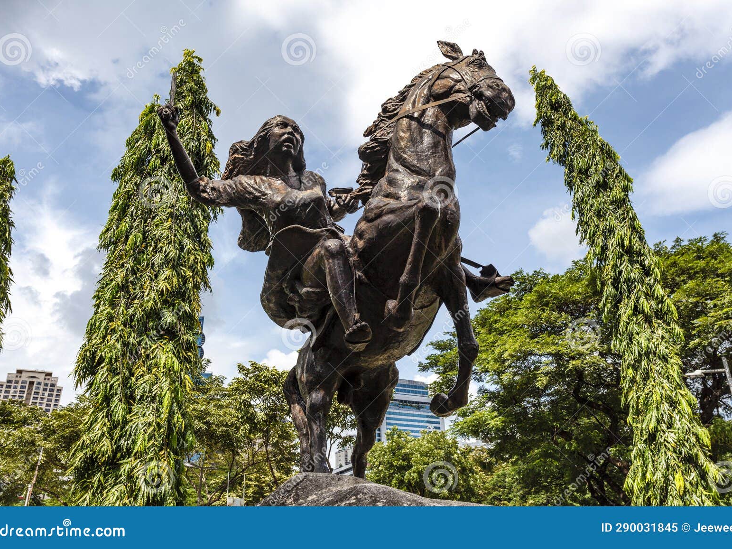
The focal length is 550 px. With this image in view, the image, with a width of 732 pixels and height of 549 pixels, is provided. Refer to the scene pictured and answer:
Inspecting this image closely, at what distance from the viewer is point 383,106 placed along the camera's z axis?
14.6 feet

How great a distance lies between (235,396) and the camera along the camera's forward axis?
1761cm

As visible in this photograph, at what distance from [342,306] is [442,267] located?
798mm

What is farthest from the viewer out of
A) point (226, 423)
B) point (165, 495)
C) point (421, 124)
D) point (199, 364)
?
point (226, 423)

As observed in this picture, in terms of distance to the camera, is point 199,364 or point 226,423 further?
point 226,423

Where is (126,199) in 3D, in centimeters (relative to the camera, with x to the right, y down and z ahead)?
(-628, -198, 1451)

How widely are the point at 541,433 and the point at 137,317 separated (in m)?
12.9

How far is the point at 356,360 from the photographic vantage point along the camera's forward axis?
4059 millimetres

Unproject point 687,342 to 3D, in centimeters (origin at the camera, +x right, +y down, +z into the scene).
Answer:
(970, 205, 1654)

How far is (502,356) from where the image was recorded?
18217 millimetres

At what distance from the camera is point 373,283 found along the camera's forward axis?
388 centimetres

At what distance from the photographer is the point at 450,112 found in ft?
13.0

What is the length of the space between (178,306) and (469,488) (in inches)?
575

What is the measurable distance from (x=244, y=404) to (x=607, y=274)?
1163cm

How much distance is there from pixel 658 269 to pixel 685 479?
5804 millimetres

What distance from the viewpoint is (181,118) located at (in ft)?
50.6

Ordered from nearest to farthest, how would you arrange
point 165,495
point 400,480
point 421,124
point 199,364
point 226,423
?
1. point 421,124
2. point 165,495
3. point 199,364
4. point 226,423
5. point 400,480

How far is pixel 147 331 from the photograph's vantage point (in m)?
12.6

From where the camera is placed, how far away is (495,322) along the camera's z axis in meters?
20.8

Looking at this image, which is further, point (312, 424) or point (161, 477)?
point (161, 477)

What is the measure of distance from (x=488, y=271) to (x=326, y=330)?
1315 mm

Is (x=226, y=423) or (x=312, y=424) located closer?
(x=312, y=424)

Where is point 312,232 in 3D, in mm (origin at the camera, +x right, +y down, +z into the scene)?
(-387, -304, 4019)
